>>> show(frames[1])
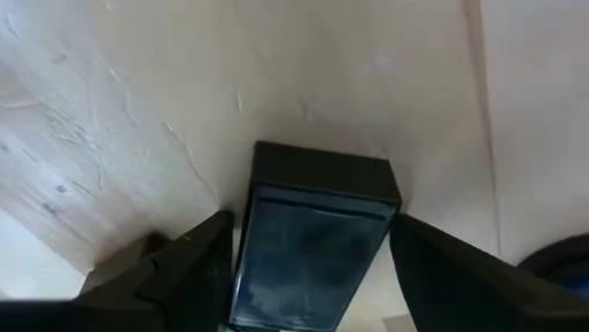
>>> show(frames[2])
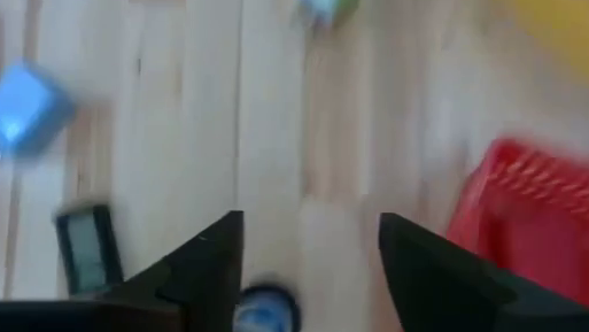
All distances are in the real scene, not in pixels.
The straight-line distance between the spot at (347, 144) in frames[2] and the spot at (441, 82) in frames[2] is 7.3 cm.
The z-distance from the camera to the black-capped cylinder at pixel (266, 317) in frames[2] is 21.3 cm.
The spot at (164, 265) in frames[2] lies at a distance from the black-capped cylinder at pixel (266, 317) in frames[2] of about 15.8 cm.
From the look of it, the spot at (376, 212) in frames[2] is 24.3 cm from the camera.
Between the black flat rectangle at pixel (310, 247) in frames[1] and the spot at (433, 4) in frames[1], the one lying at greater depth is the black flat rectangle at pixel (310, 247) in frames[1].
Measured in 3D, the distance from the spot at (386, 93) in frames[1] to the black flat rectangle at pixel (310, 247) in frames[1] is 4.0 cm.
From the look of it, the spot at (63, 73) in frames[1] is 7.7 cm from the camera.
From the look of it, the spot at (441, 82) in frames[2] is 24.6 cm from the camera.
